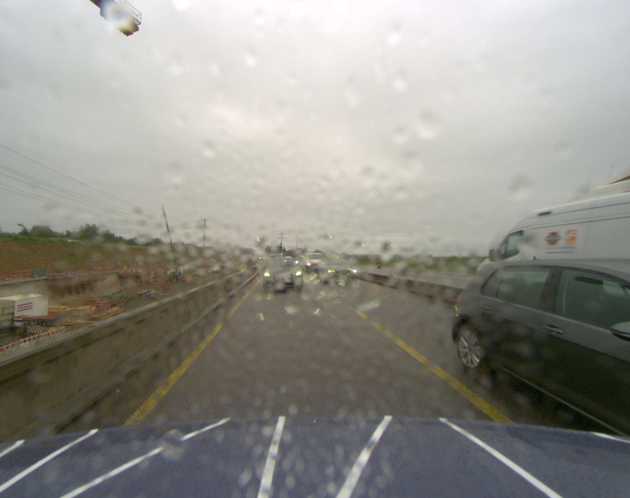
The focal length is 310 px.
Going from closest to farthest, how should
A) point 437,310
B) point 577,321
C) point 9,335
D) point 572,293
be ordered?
1. point 572,293
2. point 577,321
3. point 437,310
4. point 9,335

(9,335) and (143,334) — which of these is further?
(9,335)

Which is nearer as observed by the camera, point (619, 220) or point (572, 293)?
point (572, 293)

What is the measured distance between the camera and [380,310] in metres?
9.45

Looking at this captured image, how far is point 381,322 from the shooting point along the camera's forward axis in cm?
777

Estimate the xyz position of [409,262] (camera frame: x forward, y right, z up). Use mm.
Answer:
(51570, 14478, -2120)

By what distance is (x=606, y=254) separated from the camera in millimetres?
6348

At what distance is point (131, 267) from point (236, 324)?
74.8 meters

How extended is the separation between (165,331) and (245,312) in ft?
13.5

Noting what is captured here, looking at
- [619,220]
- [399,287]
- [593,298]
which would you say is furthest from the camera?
[399,287]

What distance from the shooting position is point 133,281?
65.8m

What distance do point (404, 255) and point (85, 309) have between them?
51.9 metres

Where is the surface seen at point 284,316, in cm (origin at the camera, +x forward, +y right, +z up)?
(855, -90, -186)

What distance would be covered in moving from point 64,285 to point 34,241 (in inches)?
751

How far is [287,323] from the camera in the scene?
7.72 meters

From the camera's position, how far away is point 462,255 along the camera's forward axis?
148 feet

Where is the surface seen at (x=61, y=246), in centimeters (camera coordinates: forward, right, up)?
(5710, -5038, 56)

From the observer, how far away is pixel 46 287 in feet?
131

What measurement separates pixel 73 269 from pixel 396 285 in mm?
57429

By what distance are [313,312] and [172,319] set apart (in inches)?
177

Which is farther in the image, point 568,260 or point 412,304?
point 412,304

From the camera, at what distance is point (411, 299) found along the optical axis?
11715 mm

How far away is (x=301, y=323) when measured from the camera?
7.71 meters
